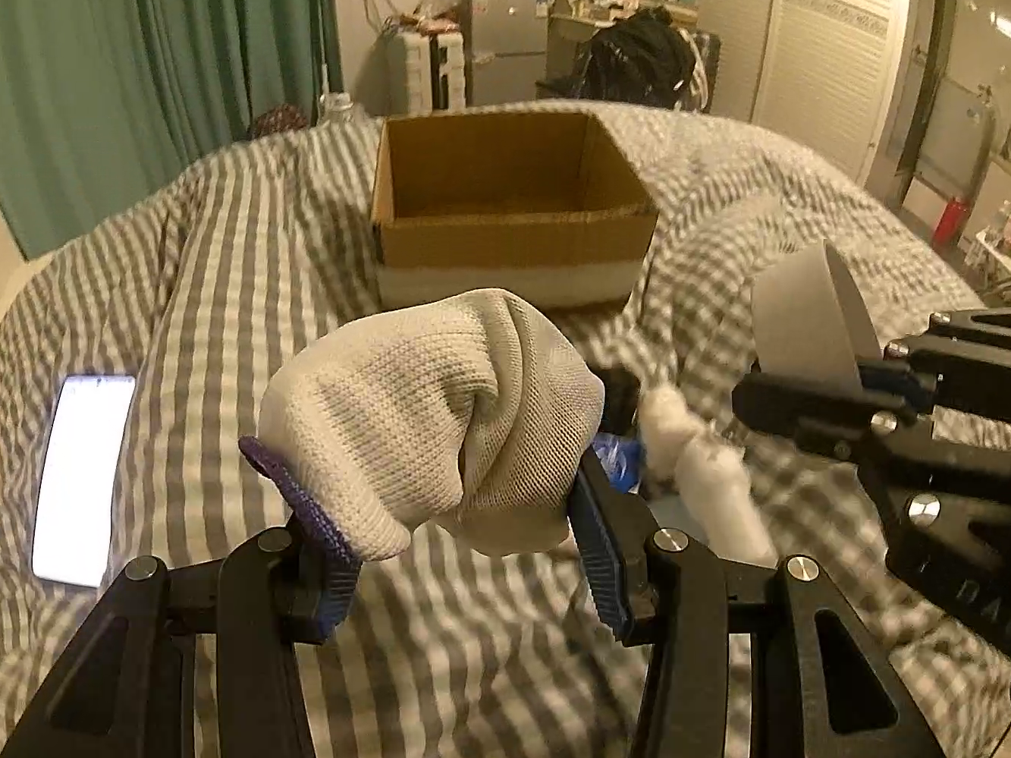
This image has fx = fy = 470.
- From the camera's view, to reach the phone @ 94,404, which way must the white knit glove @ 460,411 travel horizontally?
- Left.
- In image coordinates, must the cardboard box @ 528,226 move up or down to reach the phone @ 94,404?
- Down.
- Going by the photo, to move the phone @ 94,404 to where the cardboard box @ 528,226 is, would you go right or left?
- Right.
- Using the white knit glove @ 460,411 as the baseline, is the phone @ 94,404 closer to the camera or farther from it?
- Farther.
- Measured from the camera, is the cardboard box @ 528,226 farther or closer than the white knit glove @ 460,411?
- Farther.
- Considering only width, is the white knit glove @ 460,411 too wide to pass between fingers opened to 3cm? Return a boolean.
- True
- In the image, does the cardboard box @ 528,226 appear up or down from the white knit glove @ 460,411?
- Up.
